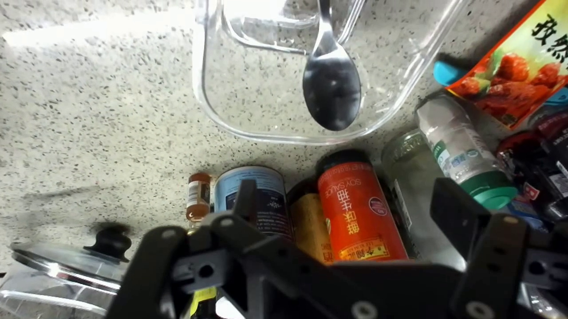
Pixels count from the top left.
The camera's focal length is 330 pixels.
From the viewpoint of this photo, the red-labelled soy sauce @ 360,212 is 12.4 in away.
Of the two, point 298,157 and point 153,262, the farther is point 298,157.
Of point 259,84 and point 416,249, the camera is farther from point 416,249.
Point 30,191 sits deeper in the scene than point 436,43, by 2.9 in.
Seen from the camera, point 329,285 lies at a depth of 3.1 in.
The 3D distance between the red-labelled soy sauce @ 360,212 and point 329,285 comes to 9.7 in.
